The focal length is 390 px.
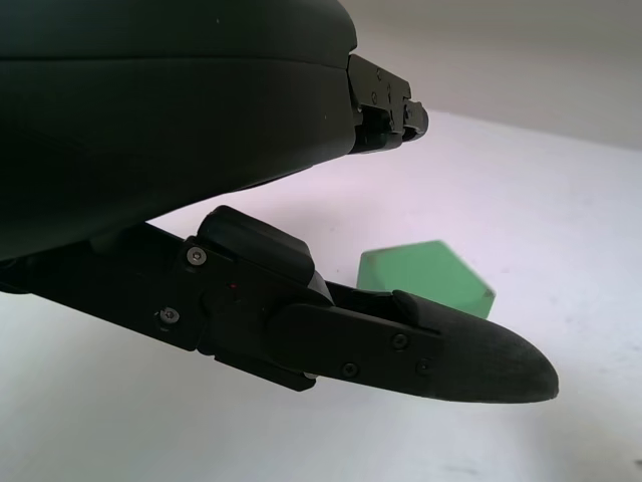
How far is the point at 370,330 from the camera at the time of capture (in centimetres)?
8.2

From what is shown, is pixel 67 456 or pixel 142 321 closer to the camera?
pixel 142 321

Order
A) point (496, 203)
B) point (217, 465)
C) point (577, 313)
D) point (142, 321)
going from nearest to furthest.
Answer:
point (142, 321) < point (217, 465) < point (577, 313) < point (496, 203)

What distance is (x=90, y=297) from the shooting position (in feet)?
0.245

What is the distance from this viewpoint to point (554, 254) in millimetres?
304

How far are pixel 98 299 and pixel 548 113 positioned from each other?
56.0 cm

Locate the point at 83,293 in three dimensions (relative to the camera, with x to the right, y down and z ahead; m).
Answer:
(-0.045, 0.011, 0.074)

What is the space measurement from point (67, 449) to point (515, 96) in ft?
1.847

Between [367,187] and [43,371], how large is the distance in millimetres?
283

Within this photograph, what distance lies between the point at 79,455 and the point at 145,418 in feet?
0.088

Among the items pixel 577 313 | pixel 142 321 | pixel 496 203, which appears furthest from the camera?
pixel 496 203

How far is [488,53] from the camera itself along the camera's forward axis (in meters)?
0.496

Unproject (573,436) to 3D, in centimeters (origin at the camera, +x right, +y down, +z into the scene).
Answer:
(11.6, 9.1, 17.8)

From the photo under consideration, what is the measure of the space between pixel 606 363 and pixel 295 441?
0.590 feet

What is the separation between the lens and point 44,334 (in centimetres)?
20.4

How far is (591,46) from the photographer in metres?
0.441

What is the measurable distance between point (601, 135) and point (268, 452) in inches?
20.74

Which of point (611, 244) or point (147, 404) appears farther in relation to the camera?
point (611, 244)

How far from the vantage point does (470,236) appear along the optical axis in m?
0.318

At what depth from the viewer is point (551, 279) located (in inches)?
11.02

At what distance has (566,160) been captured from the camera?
0.440 m

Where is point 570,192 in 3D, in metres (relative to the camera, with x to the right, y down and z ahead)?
(0.244, -0.044, 0.382)
